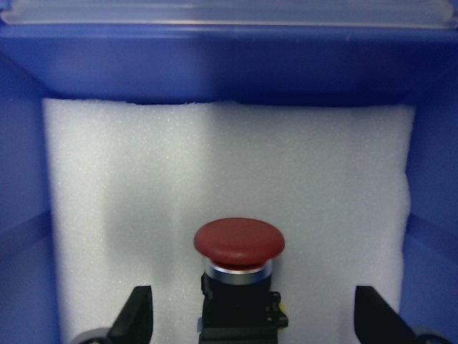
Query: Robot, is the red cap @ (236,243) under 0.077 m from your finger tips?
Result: yes
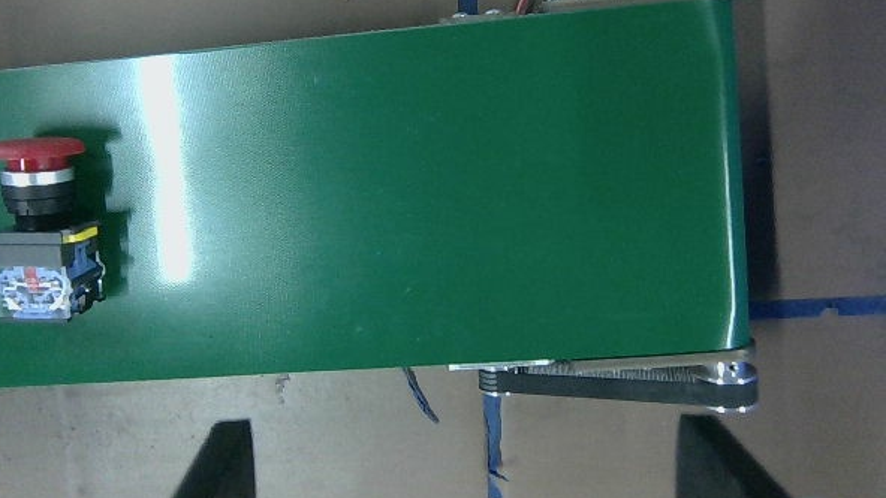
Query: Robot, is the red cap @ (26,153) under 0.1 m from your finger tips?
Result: no
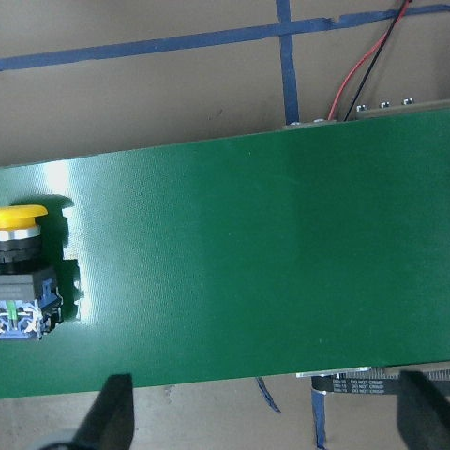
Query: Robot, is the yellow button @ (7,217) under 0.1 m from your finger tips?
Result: no
